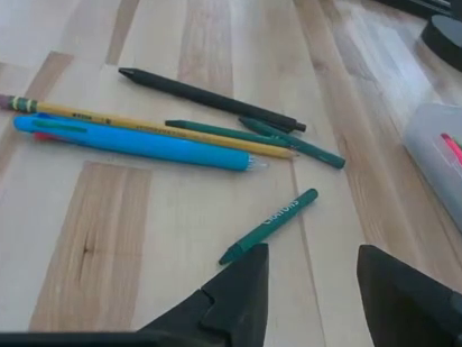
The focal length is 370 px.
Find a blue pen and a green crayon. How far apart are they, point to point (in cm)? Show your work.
Blue pen: pixel (113, 138), depth ≈ 21.4 cm
Green crayon: pixel (283, 216), depth ≈ 22.7 cm
Gap in the image plane ≈ 10.9 cm
Depth gap = 22.7 - 21.4 = 1.3 cm
Total distance = sqrt(gap in the image plane^2 + depth gap^2) = sqrt(10.9^2 + 1.3^2) = 11.0 cm
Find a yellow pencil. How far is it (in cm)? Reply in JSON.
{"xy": [26, 104], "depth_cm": 21.2}
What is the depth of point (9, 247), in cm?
16.5
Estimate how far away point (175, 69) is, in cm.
29.8
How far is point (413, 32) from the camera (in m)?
0.585
